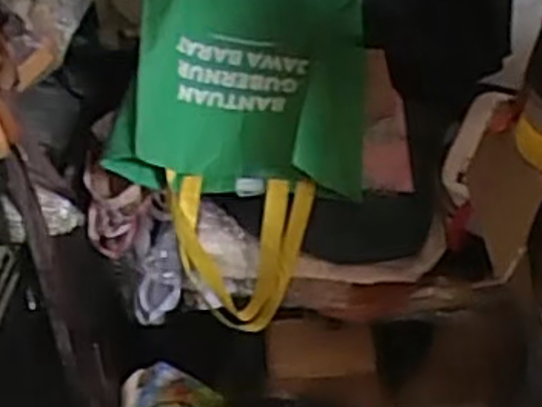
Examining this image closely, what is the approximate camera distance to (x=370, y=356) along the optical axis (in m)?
1.598

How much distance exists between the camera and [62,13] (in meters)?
1.173

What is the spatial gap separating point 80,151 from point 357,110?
471 mm

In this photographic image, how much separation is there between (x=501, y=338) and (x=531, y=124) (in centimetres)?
65.8

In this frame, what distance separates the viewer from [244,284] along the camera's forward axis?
4.809 ft

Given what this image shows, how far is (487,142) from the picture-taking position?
46.88 inches

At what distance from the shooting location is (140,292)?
146.4 cm

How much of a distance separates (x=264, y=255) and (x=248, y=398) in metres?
0.380

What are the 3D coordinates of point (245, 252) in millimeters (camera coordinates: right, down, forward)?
(-38, 76, 1431)

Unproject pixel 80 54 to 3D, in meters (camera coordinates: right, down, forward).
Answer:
(-0.295, -0.233, 1.412)

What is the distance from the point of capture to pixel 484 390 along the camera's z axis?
1710 millimetres

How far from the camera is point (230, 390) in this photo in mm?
1715

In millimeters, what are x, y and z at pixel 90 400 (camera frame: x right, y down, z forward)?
(-267, 291, 1368)

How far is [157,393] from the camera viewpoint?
1684 millimetres

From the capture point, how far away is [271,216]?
1.383 meters

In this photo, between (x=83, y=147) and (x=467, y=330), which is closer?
(x=83, y=147)

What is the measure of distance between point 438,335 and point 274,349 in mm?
297

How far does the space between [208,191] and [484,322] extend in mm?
565

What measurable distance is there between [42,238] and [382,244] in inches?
22.08
